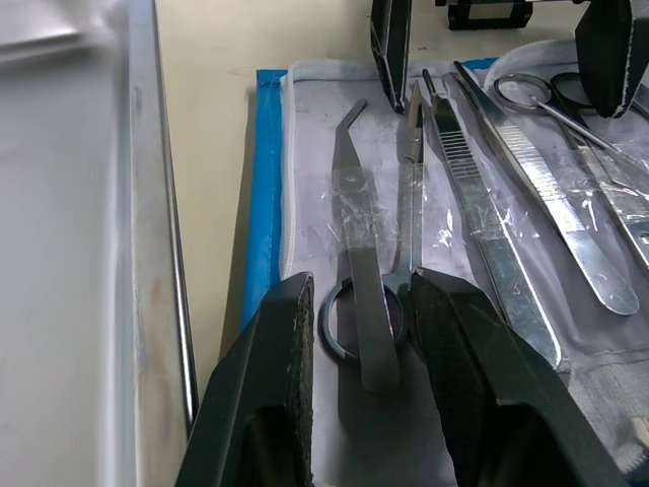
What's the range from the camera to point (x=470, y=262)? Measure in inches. 4.4 in.
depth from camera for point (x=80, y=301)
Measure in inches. 4.6 in.
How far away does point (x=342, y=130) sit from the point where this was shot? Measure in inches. 5.7 in.
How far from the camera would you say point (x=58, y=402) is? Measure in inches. 4.0 in.
